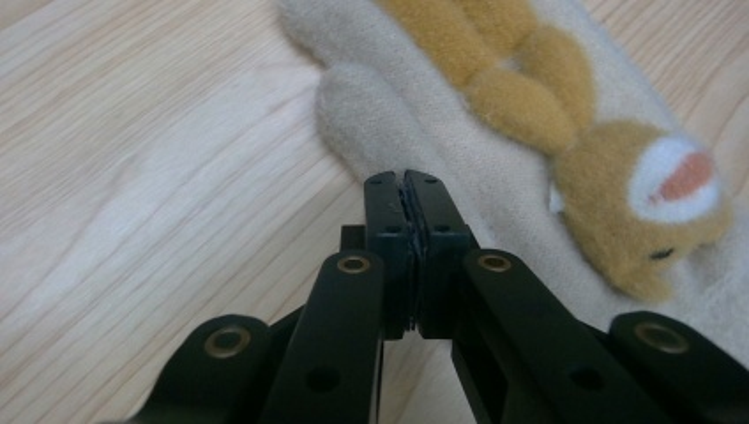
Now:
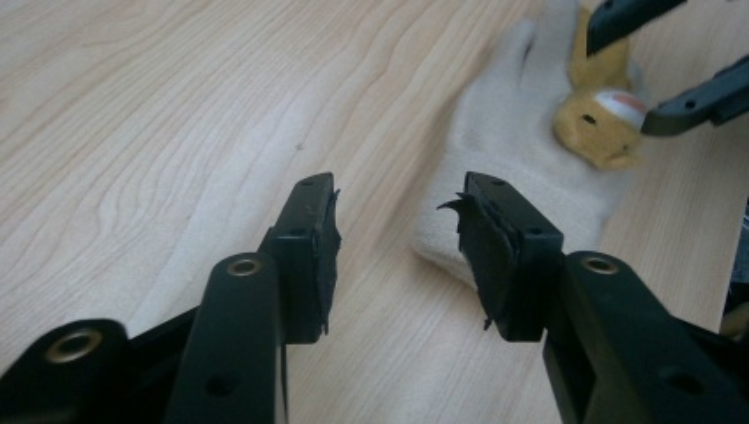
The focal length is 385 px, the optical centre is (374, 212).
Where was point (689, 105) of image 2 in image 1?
moved
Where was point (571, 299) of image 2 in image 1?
on the gripper
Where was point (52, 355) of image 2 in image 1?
on the gripper
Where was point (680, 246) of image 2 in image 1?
out of view
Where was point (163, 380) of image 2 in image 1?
on the gripper
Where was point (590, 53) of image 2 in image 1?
moved
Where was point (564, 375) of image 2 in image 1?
on the gripper
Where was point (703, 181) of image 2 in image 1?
out of view
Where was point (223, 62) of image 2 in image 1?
[471, 133]
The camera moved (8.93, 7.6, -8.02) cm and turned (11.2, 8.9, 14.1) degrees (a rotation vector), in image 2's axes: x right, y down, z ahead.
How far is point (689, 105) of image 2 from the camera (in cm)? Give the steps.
Same point in image 1: it moved, so can't triangulate
Depth ≈ 13.9 cm
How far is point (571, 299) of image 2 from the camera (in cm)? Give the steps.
Same point in image 1: it moves with the camera, so can't triangulate
Depth ≈ 7.0 cm
